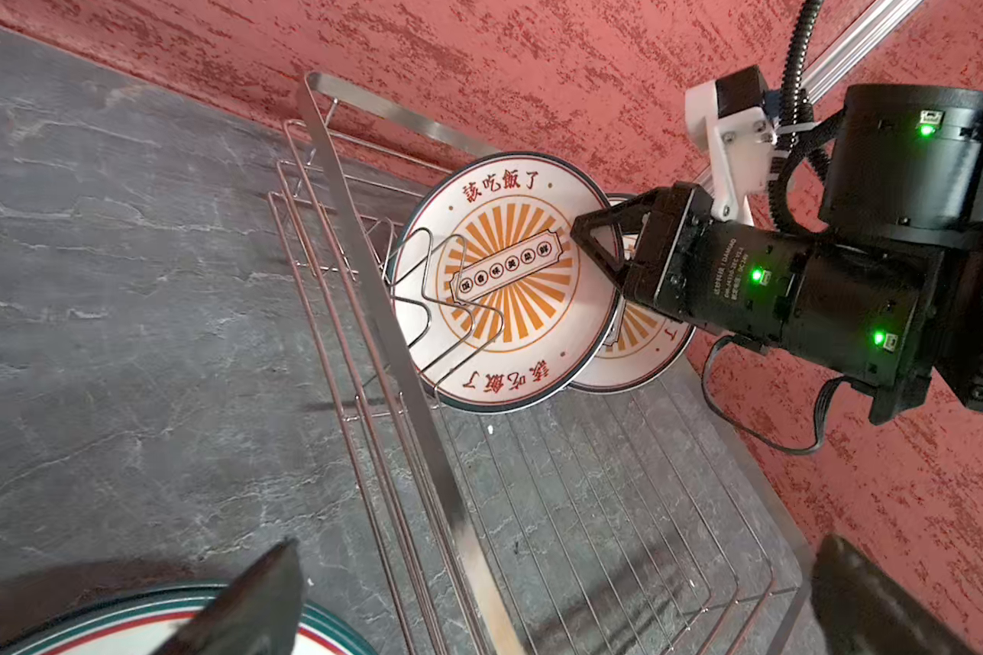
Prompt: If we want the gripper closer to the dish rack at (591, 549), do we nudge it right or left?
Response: right

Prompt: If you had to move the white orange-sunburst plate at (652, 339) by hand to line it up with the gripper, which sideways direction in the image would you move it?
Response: left

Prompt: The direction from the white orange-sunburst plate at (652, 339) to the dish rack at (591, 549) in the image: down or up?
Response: down

